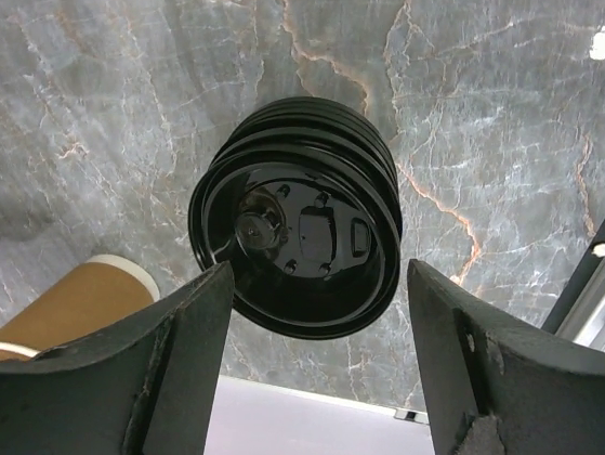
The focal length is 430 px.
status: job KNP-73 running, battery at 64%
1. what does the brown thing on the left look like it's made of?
paper or cardboard
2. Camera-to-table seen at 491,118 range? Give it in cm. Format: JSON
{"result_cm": 19.8}
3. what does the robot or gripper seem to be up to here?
it looks like it's about to grab the black round things between its fingers.
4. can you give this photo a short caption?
gripper over stacked black lids
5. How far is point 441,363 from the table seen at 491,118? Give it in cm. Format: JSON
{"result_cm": 13.8}
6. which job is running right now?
KNP-73
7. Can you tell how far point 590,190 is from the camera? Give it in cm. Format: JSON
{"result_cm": 20.9}
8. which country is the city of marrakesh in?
marrakesh is in morocco.
